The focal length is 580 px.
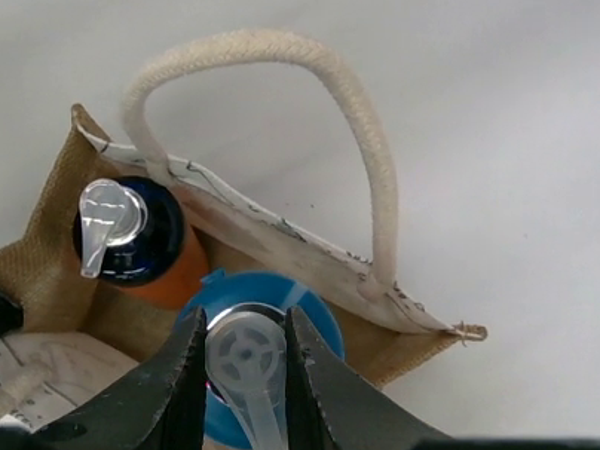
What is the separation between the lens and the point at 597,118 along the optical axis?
1.494 feet

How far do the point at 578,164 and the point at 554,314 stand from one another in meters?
0.115

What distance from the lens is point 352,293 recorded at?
1.055ft

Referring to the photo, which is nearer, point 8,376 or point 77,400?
point 8,376

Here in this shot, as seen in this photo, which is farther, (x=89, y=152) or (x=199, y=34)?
(x=199, y=34)

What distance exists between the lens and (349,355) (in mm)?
394

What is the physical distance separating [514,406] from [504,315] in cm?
6.1

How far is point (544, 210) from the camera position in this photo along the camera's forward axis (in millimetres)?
435

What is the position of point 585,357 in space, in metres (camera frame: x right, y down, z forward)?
(0.197, 0.092, 0.412)

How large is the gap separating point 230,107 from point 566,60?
0.863 feet

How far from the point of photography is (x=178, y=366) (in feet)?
0.328

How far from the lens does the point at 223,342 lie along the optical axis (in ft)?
0.469

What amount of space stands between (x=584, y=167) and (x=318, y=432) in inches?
16.91

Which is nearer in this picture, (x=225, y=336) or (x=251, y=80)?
(x=225, y=336)

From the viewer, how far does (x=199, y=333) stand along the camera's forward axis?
120 mm

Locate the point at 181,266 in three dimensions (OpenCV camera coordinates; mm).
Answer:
(-62, 22, 301)

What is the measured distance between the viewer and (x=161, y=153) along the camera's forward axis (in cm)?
25.5
